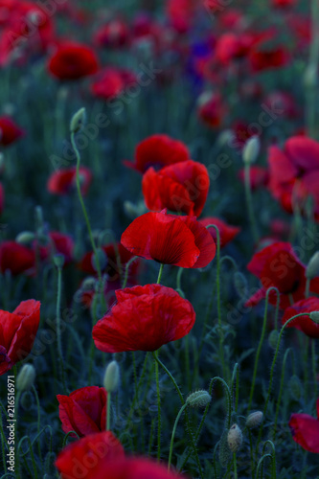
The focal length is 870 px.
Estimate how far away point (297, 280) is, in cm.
72.7
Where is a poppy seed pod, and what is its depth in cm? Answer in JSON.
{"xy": [112, 377], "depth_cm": 53.3}
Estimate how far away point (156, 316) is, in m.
0.552
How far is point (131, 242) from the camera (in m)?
0.612
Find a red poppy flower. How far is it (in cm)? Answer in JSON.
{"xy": [144, 320], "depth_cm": 54.9}
